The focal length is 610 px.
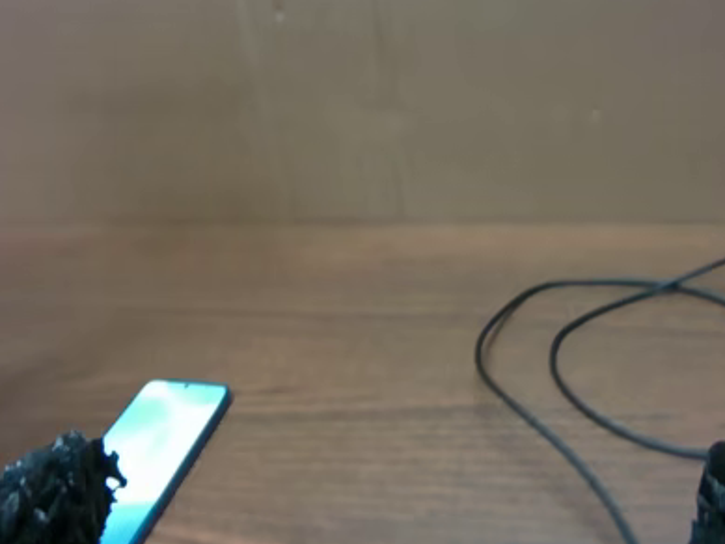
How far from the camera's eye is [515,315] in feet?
1.60

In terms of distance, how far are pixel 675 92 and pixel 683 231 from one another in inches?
5.08

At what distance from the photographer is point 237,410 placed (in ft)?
1.50

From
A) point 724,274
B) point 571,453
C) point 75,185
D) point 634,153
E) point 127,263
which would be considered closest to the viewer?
point 571,453

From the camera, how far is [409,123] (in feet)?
1.94

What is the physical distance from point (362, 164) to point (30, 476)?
571 millimetres

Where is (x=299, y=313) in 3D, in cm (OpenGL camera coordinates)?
(-5.5, -3.7, -54.7)

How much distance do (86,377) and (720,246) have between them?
1.835 feet

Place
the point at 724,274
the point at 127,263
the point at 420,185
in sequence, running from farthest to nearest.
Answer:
the point at 127,263 > the point at 420,185 > the point at 724,274

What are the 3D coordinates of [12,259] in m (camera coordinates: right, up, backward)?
(-0.411, 0.015, -0.742)

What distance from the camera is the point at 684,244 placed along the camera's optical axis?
1.725 ft

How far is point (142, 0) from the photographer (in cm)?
60.3

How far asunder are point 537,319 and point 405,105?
0.810ft

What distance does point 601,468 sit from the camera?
35.7 cm

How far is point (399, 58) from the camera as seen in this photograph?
1.837 ft

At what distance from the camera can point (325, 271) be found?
59.7 cm

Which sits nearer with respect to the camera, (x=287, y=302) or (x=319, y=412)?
(x=319, y=412)

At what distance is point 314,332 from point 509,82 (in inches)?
11.28

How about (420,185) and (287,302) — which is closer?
(287,302)

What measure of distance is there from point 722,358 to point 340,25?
1.404 feet

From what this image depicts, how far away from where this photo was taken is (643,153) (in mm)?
539

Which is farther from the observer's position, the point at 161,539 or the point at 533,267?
the point at 533,267

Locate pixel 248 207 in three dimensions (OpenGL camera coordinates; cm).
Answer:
(-12.9, 7.4, -70.4)
